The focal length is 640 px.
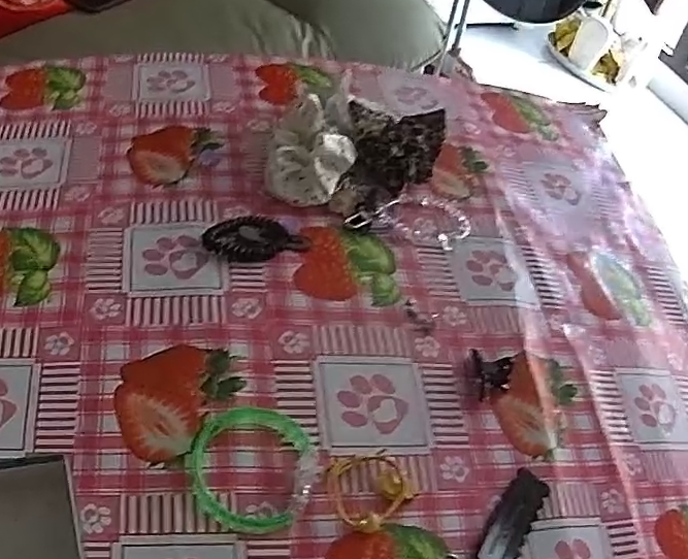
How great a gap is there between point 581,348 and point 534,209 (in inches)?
6.13

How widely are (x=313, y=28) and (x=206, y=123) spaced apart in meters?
0.419

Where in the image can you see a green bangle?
(251, 485)

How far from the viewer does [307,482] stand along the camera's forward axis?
1.213ft

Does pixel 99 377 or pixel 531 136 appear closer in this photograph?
pixel 99 377

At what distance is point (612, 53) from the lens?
2193mm

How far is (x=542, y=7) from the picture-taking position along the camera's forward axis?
5.662ft

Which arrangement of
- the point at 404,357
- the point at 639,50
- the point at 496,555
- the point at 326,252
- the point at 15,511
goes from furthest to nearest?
the point at 639,50
the point at 326,252
the point at 404,357
the point at 496,555
the point at 15,511

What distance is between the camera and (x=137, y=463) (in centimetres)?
35.2

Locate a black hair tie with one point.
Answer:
[249,237]

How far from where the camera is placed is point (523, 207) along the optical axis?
1.962 feet

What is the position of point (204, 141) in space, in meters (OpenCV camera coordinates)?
(-0.118, -0.127, 0.559)

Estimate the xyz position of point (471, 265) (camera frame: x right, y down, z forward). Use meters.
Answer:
(0.107, -0.015, 0.527)

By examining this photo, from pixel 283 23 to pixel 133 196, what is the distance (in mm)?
529

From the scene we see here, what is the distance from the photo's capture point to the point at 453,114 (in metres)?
0.675

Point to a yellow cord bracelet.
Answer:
(372, 490)

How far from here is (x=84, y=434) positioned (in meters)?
0.356

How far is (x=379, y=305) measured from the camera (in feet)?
1.557

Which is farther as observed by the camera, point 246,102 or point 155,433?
point 246,102

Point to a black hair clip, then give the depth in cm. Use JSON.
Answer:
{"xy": [512, 526], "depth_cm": 38.0}

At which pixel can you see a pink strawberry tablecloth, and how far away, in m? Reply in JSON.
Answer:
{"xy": [362, 318], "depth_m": 0.462}

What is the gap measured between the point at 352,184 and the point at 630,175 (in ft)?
1.230
